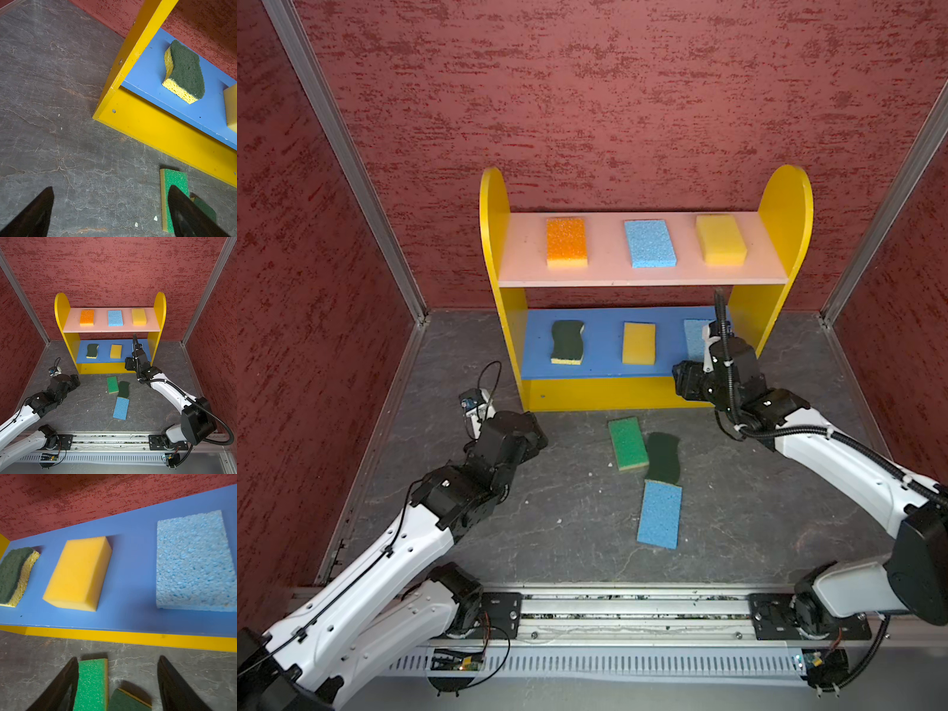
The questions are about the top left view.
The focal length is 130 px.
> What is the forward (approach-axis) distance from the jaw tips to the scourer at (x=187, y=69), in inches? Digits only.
7.1
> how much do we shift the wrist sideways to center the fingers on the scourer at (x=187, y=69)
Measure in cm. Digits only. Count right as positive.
13.8
